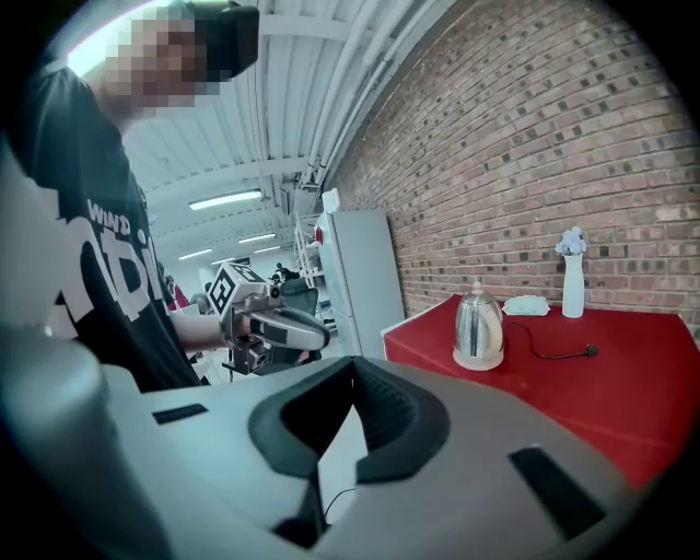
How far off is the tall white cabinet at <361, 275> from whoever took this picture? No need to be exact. 134 centimeters
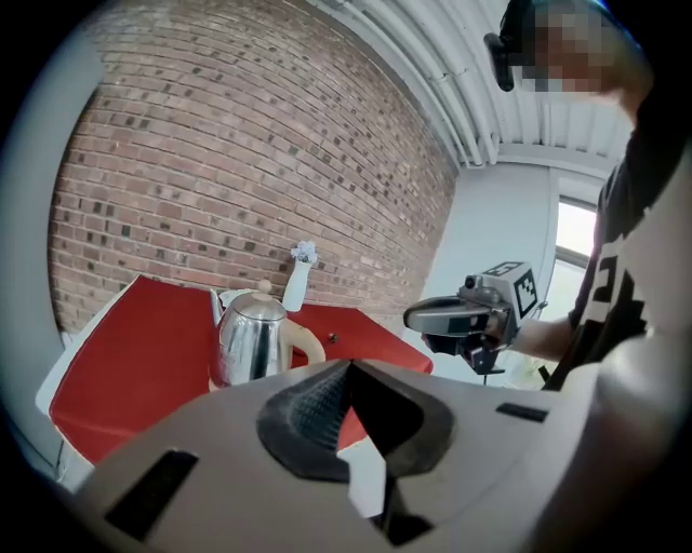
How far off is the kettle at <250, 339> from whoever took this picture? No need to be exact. 23 centimeters
